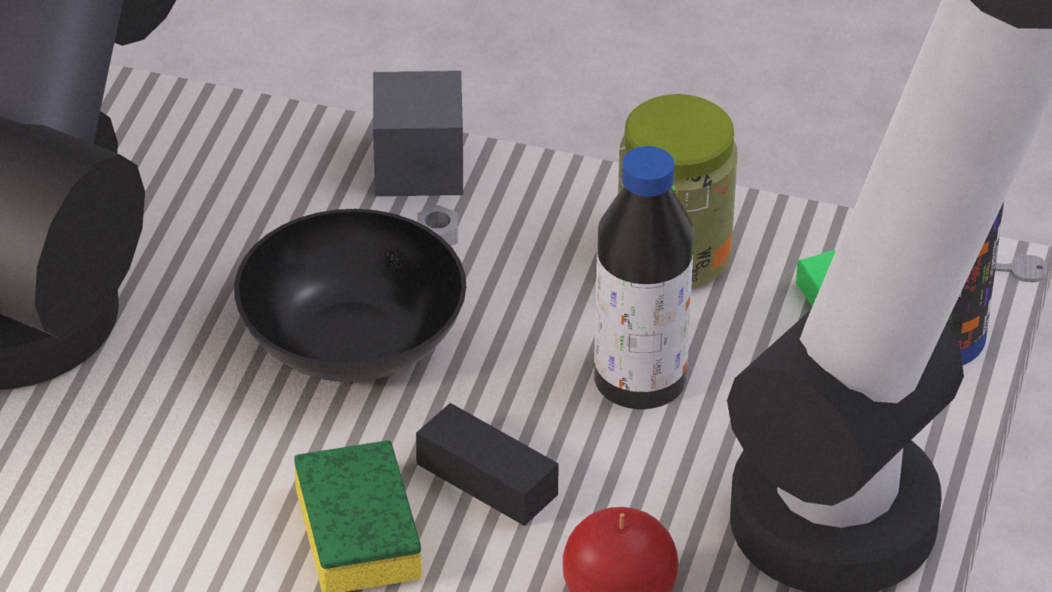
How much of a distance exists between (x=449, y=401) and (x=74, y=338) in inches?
9.15

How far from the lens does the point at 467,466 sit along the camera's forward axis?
214.0 cm

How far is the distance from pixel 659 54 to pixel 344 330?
4.878 feet

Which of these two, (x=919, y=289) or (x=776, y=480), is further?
(x=776, y=480)

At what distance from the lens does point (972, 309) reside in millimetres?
2207

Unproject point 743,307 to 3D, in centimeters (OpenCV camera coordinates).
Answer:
(13.7, 0.7, 227.5)

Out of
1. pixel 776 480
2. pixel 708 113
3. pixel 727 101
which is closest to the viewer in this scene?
pixel 776 480

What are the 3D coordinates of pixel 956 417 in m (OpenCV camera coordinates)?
(0.262, 0.074, 2.205)

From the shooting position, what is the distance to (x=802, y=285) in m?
2.282

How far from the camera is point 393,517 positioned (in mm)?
2101

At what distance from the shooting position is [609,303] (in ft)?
7.091

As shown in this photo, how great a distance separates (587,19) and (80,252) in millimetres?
1760

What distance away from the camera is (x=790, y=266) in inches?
90.70

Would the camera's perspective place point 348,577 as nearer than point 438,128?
Yes

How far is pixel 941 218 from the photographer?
6.192ft

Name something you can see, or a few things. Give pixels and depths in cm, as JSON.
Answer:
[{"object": "bottle", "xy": [643, 286], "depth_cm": 213.9}, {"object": "block", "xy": [487, 463], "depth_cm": 213.6}]

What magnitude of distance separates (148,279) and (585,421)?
0.303 metres

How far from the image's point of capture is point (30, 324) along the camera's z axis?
79.46 inches
